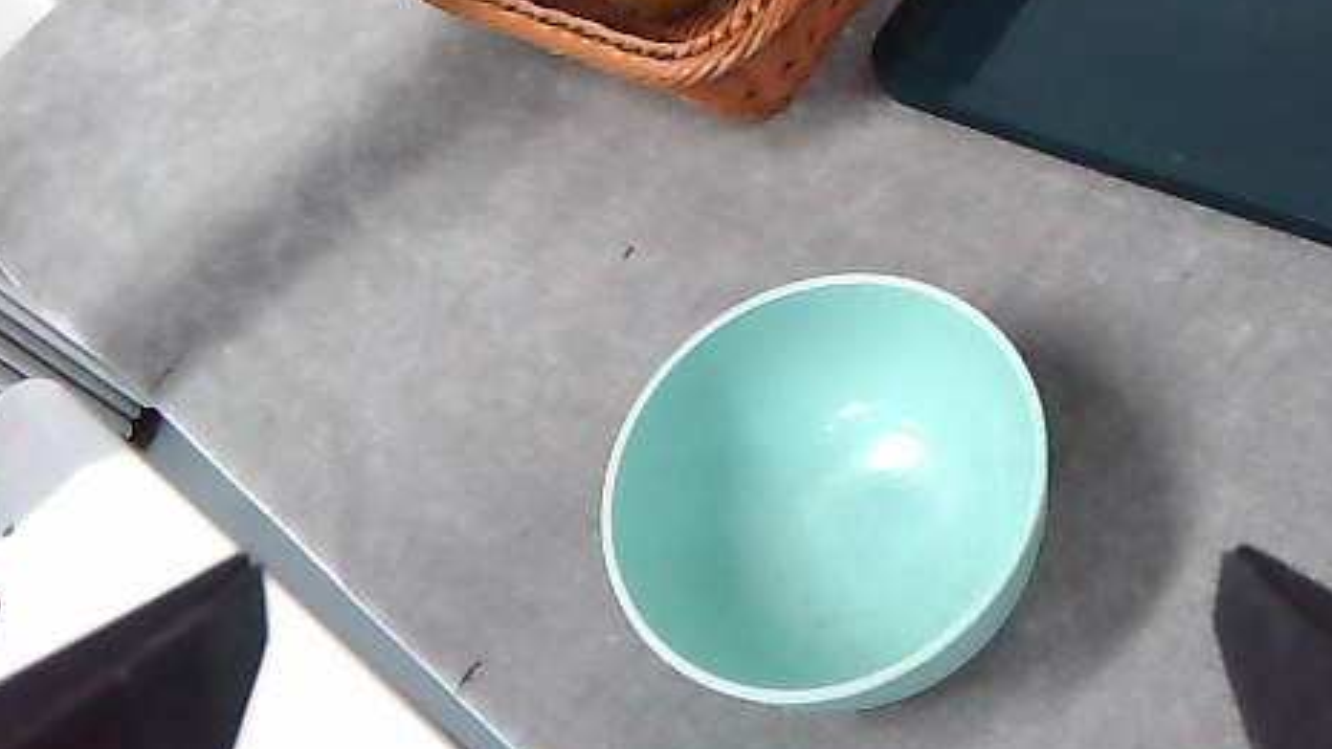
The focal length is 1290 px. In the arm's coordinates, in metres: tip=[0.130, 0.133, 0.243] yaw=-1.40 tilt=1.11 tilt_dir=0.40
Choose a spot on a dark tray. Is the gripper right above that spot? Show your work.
Dark tray: pixel (1290, 27)
Where the gripper would land: below the picture
Offset right in the picture ≈ 0.097 m
Offset up in the picture ≈ 0.273 m
Picture right, in the arm's axes = (cos(yaw), sin(yaw)) = (cos(-1.40), sin(-1.40)) = (0.170, -0.985)
Picture up, in the arm's axes = (-sin(yaw), cos(yaw)) = (0.985, 0.170)
Move = offset right * picture right + offset up * picture up = 0.097 * (0.170, -0.985) + 0.273 * (0.985, 0.170) = (0.285, -0.049) m
Goal = tip + move = (0.130, 0.133) + (0.285, -0.049) = (0.415, 0.084) m
Distance to move = sqrt(0.285^2 + (-0.049)^2) = 0.289 m
Lined up (within 0.02 m)? 0.289 >= 0.02, so no
